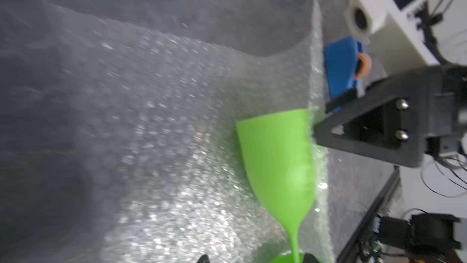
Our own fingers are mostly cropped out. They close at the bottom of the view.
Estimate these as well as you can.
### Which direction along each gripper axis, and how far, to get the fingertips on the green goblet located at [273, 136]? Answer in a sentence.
You'd move 0.6 inches right, 1.3 inches up and 3.1 inches forward.

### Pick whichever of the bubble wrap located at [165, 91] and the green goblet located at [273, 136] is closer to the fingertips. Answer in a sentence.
The green goblet is nearer.

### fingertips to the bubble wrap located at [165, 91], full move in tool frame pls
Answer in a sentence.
The fingertips will meet the bubble wrap located at [165, 91] after a gripper-frame move of 3.0 inches left, 2.6 inches up and 3.8 inches forward.

